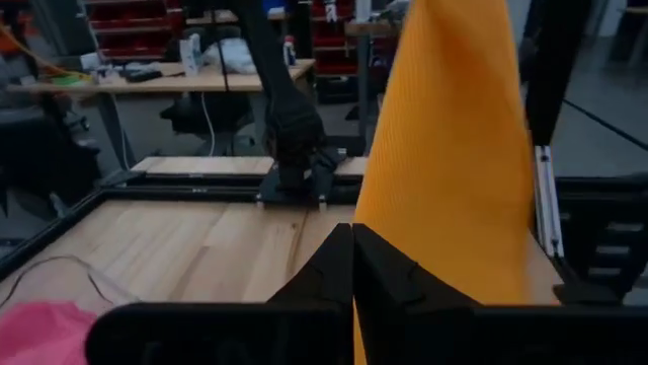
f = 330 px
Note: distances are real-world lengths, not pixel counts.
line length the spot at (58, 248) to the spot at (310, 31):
3734 millimeters
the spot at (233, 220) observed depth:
531 millimeters
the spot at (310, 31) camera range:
3731 millimeters
